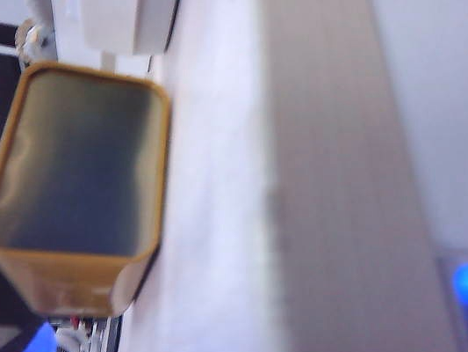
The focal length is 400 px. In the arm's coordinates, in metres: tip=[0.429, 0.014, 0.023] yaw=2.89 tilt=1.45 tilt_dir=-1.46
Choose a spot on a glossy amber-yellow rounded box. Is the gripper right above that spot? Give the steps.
Glossy amber-yellow rounded box: pixel (73, 194)
Spot straight below the gripper: (206, 322)
Error right in the picture ~ -0.042 m
Error up in the picture ~ 0.052 m
Picture right, in the arm's axes = (cos(yaw), sin(yaw)) = (cos(2.89), sin(2.89)) = (-0.969, 0.249)
Picture up, in the arm's axes = (-sin(yaw), cos(yaw)) = (-0.249, -0.969)
Move = error right * picture right + error up * picture up = -0.042 * (-0.969, 0.249) + 0.052 * (-0.249, -0.969) = (0.028, -0.061) m
Target = tip + move = (0.429, 0.014) + (0.028, -0.061) = (0.457, -0.047) m
Distance to move = sqrt(0.028**2 + (-0.061)**2) = 0.067 m
Lined up (within 0.02 m)? 0.067 >= 0.02, so no
